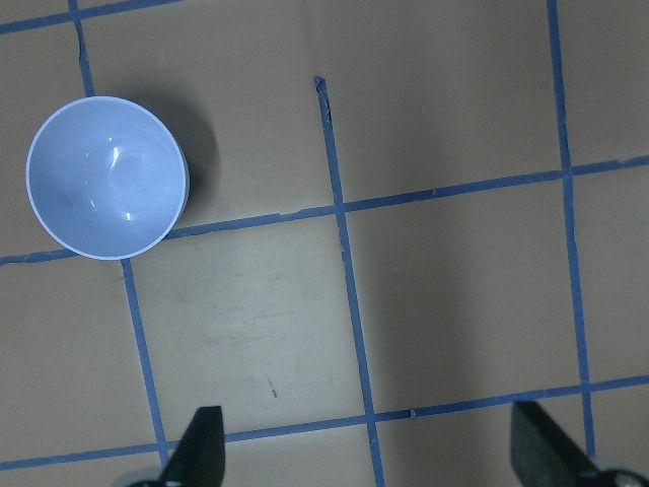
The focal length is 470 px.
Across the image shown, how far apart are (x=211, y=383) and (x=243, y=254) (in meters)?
0.152

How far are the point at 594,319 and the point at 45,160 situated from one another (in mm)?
582

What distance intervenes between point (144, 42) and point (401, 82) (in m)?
0.270

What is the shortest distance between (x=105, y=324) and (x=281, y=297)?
0.652 ft

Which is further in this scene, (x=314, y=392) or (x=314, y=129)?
(x=314, y=392)

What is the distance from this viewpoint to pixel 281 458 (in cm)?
53.8

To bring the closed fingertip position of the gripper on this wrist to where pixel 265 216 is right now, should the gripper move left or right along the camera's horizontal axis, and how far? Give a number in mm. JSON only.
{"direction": "left", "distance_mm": 79}

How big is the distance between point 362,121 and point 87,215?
0.981 ft

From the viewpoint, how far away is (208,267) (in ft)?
1.686

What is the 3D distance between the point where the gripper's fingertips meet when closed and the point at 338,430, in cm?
40.2

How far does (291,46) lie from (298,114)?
6.9 cm

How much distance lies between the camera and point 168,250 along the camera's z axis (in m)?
0.513

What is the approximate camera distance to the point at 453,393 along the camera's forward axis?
0.524m

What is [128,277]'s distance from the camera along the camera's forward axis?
1.698ft

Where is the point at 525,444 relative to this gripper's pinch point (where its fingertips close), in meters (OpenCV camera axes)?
(0.044, 0.000, -0.026)

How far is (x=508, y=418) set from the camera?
52.6 cm

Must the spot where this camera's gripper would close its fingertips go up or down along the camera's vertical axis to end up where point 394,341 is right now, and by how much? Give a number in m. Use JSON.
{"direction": "down", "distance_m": 0.048}

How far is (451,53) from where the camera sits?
0.482m

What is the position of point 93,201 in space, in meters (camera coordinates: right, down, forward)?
(-0.243, -0.046, 0.490)

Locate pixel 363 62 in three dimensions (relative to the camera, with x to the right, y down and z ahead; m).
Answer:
(0.037, -0.189, 0.485)

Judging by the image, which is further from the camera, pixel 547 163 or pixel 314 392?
pixel 314 392

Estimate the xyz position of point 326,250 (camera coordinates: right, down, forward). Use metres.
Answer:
(-0.001, 0.005, 0.509)

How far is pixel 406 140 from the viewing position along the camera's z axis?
0.494 metres

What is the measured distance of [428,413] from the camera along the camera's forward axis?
52.7 centimetres
